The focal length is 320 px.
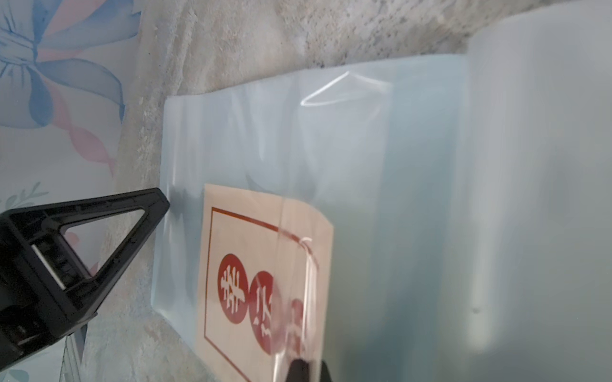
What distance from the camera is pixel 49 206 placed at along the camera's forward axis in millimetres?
183

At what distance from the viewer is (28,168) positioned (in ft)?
1.113

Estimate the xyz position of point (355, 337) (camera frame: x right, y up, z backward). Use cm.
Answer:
(1.7, -4.7, -10.8)

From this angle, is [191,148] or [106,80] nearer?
[191,148]

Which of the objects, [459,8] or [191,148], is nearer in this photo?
[459,8]

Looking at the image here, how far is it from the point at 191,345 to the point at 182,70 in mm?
163

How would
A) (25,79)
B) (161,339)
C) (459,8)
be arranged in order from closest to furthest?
1. (459,8)
2. (161,339)
3. (25,79)

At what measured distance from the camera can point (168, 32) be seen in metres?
0.232

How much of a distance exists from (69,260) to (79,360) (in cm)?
33.1

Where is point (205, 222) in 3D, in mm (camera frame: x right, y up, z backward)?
(-57, -17, -184)

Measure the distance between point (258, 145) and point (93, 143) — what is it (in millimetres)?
303

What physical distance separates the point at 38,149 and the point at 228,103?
0.283m

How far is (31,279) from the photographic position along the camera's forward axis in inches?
6.55

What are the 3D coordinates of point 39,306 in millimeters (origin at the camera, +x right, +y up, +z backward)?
(-135, -54, -166)

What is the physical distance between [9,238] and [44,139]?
220 mm

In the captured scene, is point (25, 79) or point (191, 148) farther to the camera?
point (25, 79)

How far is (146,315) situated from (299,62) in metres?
0.222

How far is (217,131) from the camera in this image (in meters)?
0.181

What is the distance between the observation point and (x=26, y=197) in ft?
1.150

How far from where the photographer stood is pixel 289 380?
83 millimetres

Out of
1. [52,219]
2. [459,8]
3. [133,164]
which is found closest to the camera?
[459,8]

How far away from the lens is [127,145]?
294 millimetres

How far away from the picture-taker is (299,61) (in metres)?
0.137
